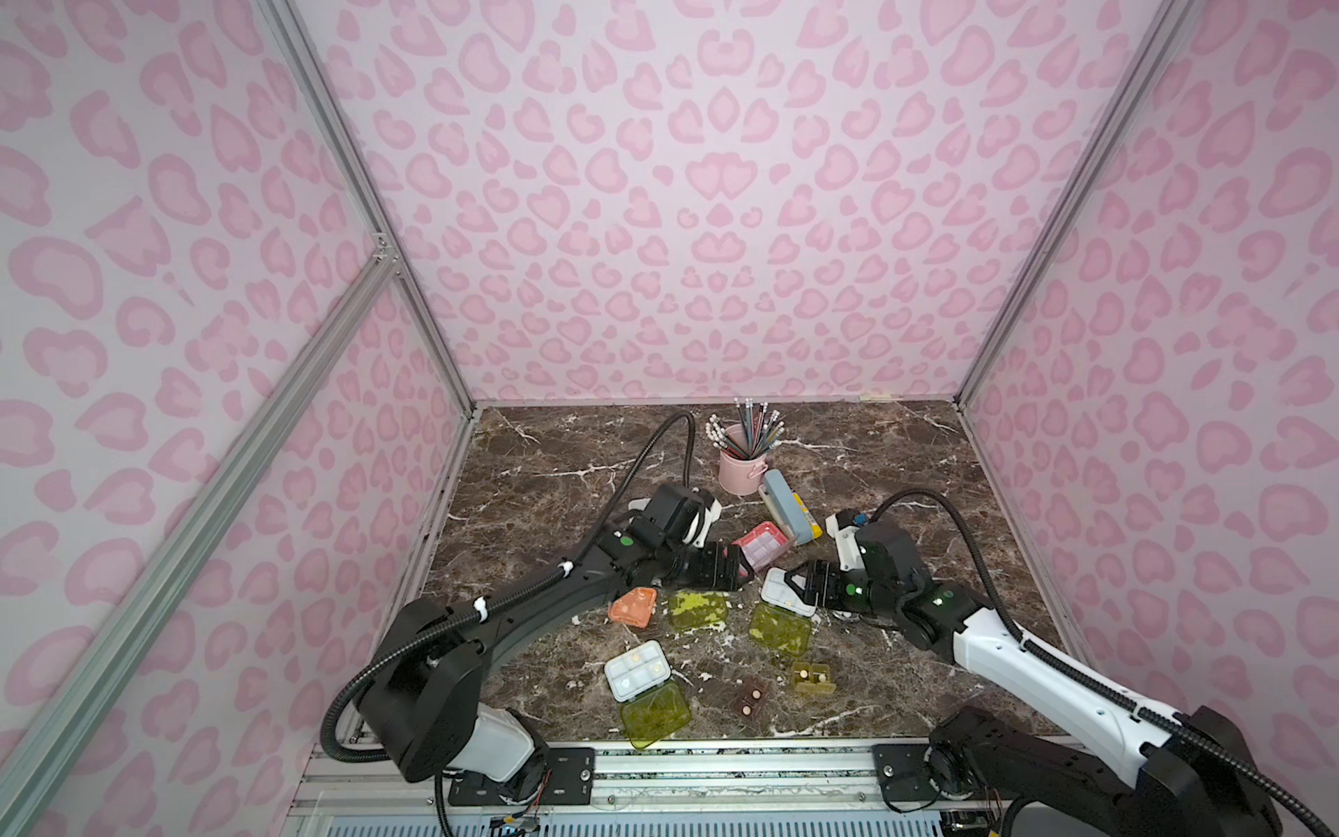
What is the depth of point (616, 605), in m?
0.903
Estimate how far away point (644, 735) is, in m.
0.790
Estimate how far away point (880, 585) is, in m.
0.687
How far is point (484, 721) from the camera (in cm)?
53.3
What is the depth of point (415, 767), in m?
0.422
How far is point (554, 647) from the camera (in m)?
0.876
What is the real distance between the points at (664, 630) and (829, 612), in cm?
28.7
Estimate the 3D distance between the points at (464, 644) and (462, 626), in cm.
1.8
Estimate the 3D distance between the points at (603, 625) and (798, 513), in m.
0.405
